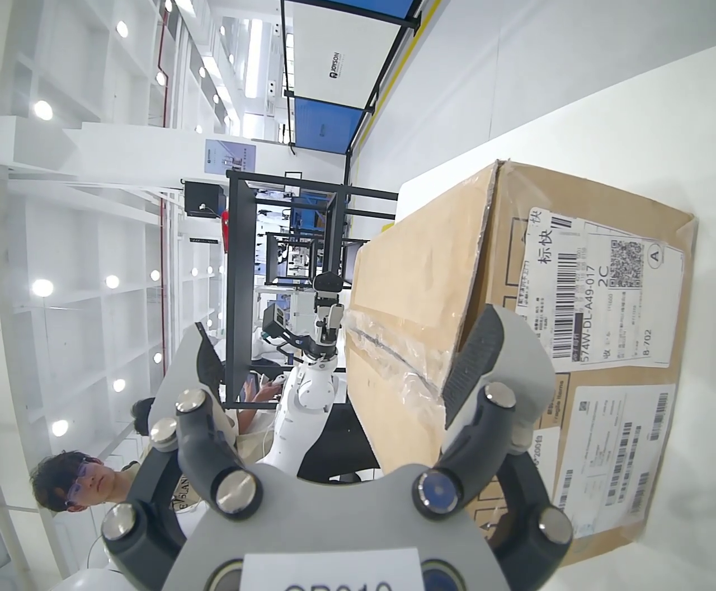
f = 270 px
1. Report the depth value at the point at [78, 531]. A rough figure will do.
318 centimetres
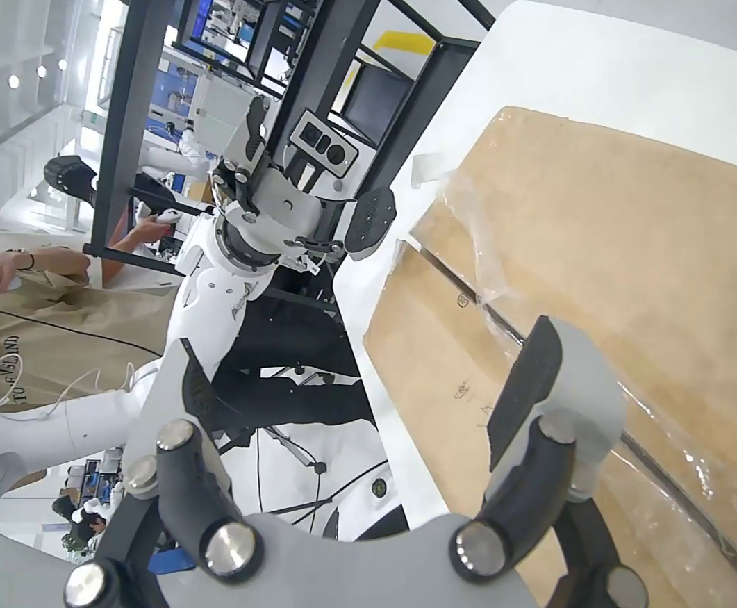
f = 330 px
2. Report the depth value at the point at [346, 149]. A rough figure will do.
33 centimetres
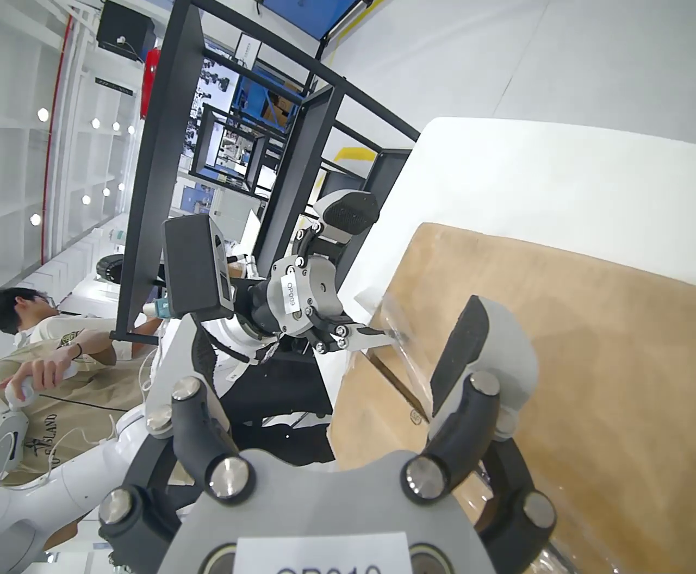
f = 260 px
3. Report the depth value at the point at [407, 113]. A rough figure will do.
161 centimetres
